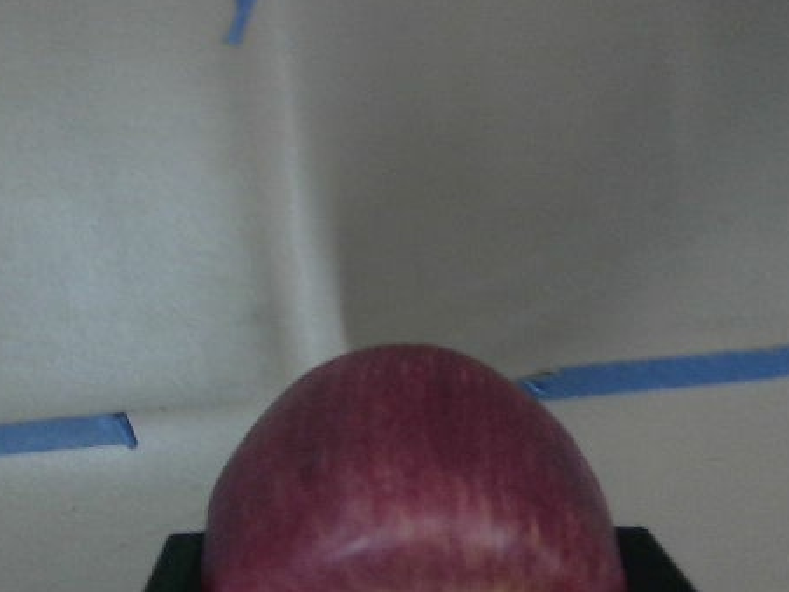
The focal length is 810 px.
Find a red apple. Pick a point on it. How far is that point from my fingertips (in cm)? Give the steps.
Where the fingertips would meet: pixel (403, 564), depth ≈ 16.0 cm
Red apple: pixel (412, 535), depth ≈ 11.7 cm
Ahead = object depth - fingertip depth = 11.7 - 16.0 = -4.3 cm
Right of the fingertips ≈ -0.2 cm
Down from the fingertips ≈ -2.0 cm
Distance = √(ahead² + right² + down²) = √((-4.3)² + (-0.2)² + (-2.0)²) = 4.7 cm
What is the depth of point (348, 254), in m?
0.21
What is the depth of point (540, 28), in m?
0.19
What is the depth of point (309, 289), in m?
0.21
